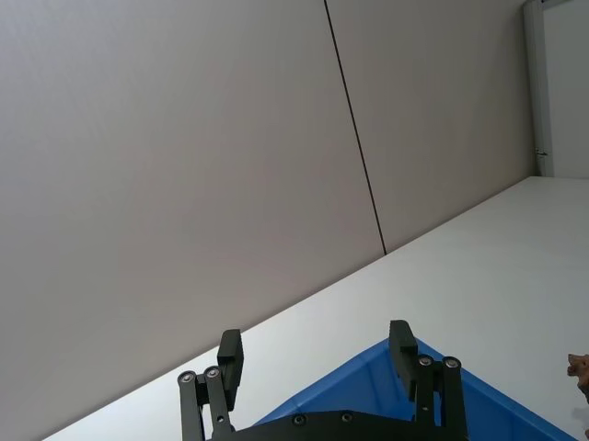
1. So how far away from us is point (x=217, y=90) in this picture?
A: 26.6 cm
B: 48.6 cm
B
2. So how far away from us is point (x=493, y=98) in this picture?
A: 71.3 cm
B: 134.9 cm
A
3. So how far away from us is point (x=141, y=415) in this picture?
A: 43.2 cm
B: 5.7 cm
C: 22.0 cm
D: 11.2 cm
A
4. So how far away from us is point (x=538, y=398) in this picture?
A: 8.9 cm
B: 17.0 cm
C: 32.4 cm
C
